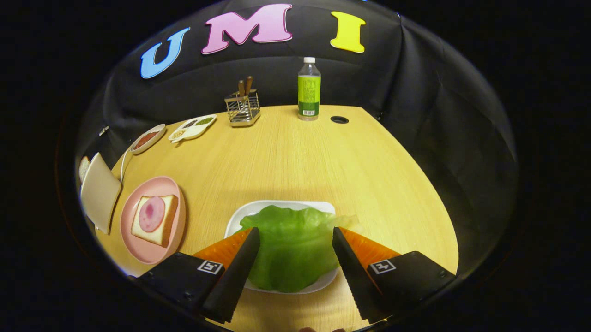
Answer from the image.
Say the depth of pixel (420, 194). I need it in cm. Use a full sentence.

Measured from the camera, pixel (420, 194) is 21.1 cm away.

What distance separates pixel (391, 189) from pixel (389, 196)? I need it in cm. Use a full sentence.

As the crow flies, pixel (391, 189) to pixel (389, 196) is 1.8 cm.

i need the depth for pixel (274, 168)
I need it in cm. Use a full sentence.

Along the camera's viewing axis, pixel (274, 168) is 26.4 cm out.

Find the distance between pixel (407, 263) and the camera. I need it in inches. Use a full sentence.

The distance from the camera to pixel (407, 263) is 2.2 in.

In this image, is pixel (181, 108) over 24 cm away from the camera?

Yep.

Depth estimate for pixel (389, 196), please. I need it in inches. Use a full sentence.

The depth of pixel (389, 196) is 8.4 in.

